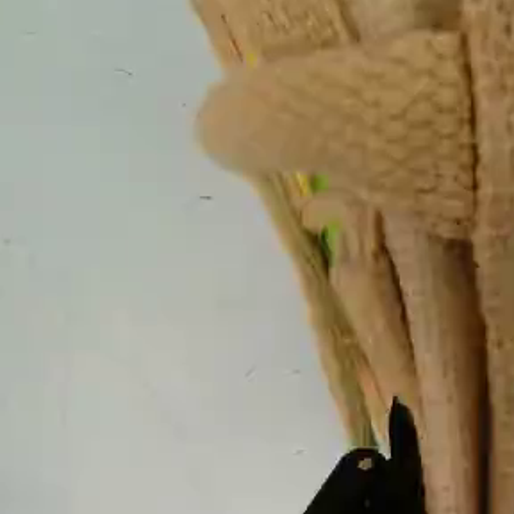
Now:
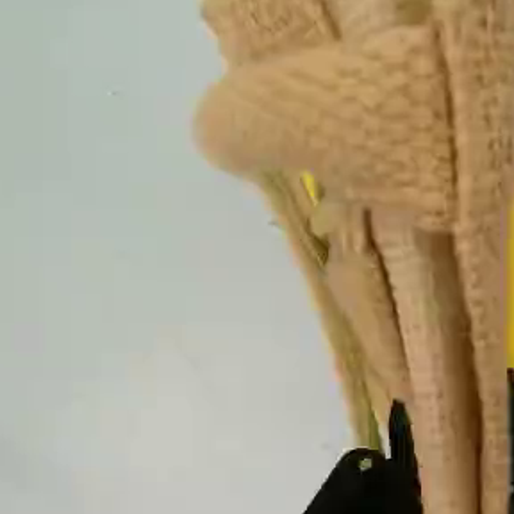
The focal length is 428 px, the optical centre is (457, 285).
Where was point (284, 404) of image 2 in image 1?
[244, 417]
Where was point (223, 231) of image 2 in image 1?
[139, 213]
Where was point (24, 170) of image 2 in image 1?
out of view
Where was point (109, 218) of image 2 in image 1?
out of view
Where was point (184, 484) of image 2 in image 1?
[139, 500]
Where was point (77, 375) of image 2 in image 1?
out of view
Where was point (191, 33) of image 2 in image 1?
out of view
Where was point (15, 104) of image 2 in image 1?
out of view
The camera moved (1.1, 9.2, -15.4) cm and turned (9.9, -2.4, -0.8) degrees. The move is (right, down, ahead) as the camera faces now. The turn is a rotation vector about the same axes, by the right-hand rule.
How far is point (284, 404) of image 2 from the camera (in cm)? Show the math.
Same point in image 1: (244, 417)
Lens distortion: small
With the camera's turn undone = (244, 417) rotated by (-9.9, 2.4, 0.8) degrees = (249, 497)
Parallax in y = 497 - 404 = 93 px
Pixels from centre = 497 - 285 = 212 px
Depth = (focal length * move down - pixels from centre * move ahead) / parallax = (428 * 9.2 - 212 * (-15.4)) / 93 = (3937.6 - (-3264.8)) / 93 = 7202.4 / 93 = 77.4 cm
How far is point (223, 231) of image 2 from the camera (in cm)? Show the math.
Same point in image 1: (139, 213)
Lens distortion: small
With the camera's turn undone = (139, 213) rotated by (-9.9, 2.4, 0.8) degrees = (171, 285)
Parallax in y = 285 - 231 = 54 px
Pixels from centre = 285 - 285 = 0 px
Depth = (focal length * move down - pixels from centre * move ahead) / parallax = (428 * 9.2 - 0 * (-15.4)) / 54 = (3937.6 - 0) / 54 = 3937.6 / 54 = 72.9 cm
